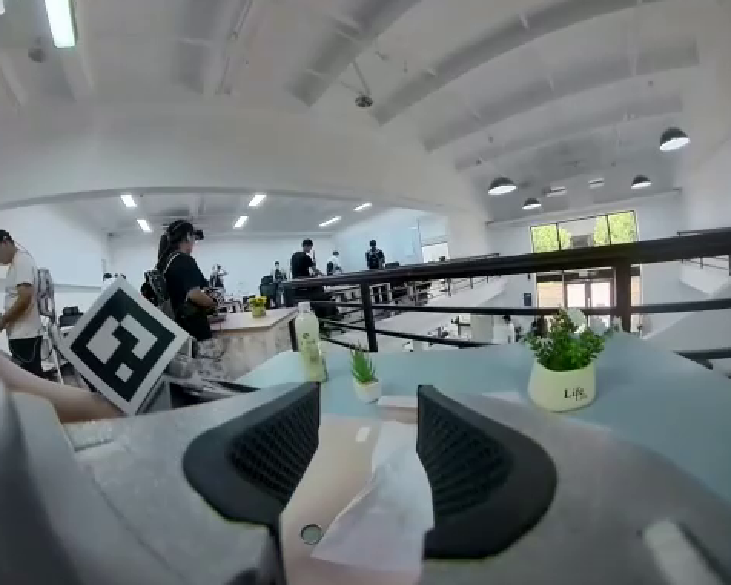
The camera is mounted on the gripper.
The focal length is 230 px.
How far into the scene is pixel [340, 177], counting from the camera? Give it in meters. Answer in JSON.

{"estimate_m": 3.20}

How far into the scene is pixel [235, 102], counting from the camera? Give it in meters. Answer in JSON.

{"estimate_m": 2.17}

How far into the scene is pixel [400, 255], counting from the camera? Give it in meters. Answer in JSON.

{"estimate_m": 5.49}

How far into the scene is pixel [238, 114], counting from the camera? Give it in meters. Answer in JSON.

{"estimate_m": 2.23}

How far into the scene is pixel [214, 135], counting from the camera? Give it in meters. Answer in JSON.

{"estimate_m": 2.09}

